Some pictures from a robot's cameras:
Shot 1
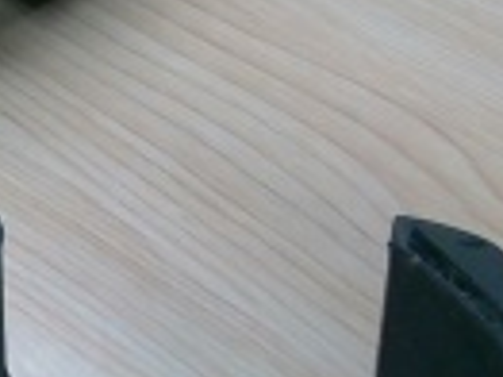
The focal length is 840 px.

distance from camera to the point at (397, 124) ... 241 mm.
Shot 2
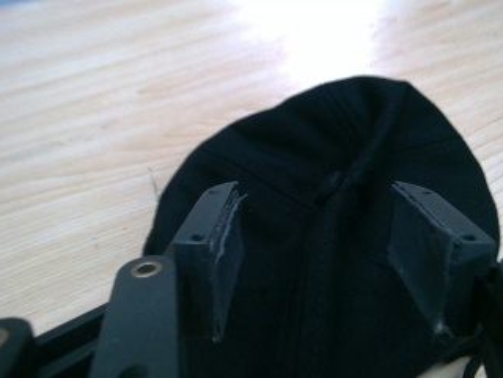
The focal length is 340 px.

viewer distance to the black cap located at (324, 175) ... 225 mm.
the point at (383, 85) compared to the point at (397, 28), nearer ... The point at (383, 85).
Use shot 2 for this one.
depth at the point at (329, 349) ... 169 mm.
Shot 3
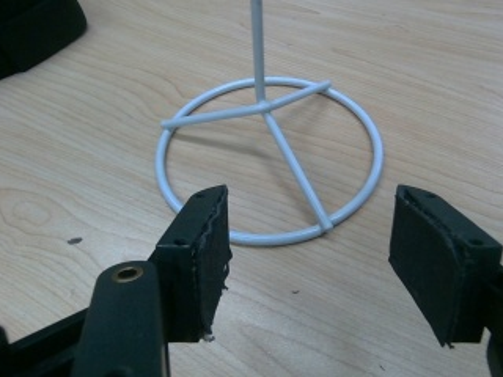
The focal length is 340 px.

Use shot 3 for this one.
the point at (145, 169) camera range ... 209 mm.
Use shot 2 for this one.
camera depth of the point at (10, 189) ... 241 mm.
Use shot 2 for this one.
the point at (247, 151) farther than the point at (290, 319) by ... 57 mm.
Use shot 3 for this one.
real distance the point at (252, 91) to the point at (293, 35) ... 85 mm.
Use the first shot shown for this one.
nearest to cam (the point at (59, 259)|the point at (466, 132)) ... The point at (59, 259).
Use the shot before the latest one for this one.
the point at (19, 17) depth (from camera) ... 354 mm.
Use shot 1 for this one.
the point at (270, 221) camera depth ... 213 mm.
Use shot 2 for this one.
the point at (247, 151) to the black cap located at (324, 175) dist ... 55 mm.
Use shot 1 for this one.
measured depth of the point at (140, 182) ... 218 mm.
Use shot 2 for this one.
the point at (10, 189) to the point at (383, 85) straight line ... 268 mm.
